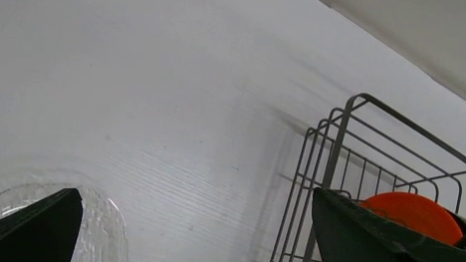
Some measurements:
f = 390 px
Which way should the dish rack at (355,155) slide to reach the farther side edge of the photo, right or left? left
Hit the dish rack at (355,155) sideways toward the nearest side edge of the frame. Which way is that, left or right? right
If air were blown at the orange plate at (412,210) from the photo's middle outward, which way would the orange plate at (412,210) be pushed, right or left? right
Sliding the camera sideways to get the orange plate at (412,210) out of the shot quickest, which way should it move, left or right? left
